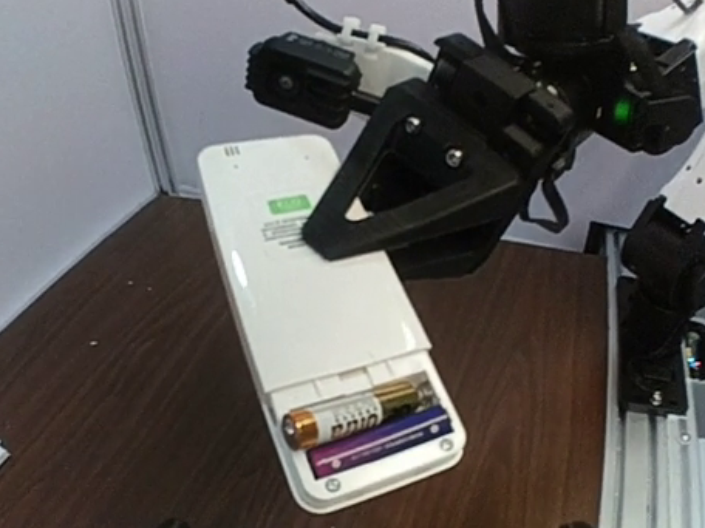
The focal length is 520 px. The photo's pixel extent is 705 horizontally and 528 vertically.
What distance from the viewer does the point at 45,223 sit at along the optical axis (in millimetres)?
664

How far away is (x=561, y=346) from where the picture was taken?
487 mm

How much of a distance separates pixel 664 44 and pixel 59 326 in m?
0.667

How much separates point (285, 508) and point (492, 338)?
0.262 m

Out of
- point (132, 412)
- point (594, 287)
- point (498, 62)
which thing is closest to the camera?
point (498, 62)

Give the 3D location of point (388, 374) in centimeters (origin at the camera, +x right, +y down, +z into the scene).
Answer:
(1.1, 3.3, 15.1)

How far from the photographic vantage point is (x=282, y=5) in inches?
25.39

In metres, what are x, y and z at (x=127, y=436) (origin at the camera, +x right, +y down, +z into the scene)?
(-0.210, 0.158, 0.435)

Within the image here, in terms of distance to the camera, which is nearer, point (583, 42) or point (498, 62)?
point (498, 62)

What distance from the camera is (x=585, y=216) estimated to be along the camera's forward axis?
643 mm

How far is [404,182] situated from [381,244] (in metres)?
0.046

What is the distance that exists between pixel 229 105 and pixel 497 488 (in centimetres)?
65.6

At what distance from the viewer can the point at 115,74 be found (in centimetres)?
74.1

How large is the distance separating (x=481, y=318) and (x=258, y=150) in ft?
1.295

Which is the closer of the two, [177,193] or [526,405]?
[526,405]

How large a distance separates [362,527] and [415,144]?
0.290m

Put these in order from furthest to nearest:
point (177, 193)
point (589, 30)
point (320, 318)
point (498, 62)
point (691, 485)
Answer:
point (177, 193) > point (691, 485) > point (589, 30) > point (498, 62) > point (320, 318)

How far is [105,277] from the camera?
652mm

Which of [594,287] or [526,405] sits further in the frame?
[594,287]

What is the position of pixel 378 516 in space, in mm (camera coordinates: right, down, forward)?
(18, 190, 360)

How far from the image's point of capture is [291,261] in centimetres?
16.5

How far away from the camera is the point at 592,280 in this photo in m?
0.569

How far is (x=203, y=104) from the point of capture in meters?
0.784
